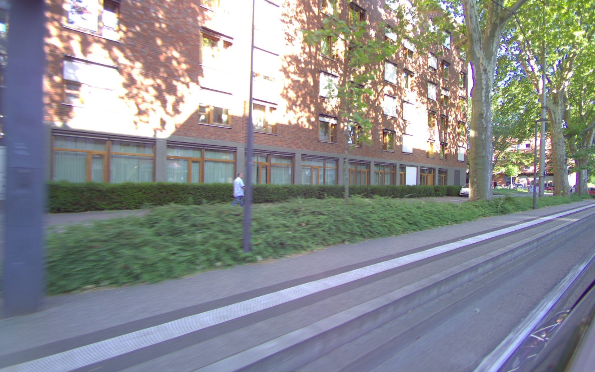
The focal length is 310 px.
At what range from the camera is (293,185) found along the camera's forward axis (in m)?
18.6

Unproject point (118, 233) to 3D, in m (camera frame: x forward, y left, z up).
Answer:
(4.22, 2.40, -0.67)

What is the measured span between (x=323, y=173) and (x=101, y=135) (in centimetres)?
1421

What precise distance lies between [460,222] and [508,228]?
4.40 ft

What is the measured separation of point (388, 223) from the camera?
7.16 m

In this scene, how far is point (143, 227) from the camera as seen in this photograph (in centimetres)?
482

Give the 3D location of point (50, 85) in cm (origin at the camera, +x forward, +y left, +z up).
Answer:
(278, 220, 84)

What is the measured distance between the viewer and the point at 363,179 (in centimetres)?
2643

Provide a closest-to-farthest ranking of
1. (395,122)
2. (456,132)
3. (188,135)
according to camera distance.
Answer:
1. (188,135)
2. (395,122)
3. (456,132)

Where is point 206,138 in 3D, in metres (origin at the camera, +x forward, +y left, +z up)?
(16.56, 4.70, 2.26)

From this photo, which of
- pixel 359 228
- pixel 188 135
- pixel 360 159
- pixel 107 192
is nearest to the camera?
pixel 359 228

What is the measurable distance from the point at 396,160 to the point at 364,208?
2323cm

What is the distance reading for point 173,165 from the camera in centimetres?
1585

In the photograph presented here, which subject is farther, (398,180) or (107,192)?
(398,180)

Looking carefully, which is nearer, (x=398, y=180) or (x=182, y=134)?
(x=182, y=134)

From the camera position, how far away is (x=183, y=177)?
16168 mm

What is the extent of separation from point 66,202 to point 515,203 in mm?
19026

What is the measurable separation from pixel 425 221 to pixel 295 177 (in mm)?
13005

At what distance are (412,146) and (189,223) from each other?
29.3 meters

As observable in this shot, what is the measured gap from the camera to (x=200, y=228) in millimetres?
5095

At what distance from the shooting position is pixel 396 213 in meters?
7.82

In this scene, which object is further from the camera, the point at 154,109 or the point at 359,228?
the point at 154,109

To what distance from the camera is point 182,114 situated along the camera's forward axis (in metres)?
15.7
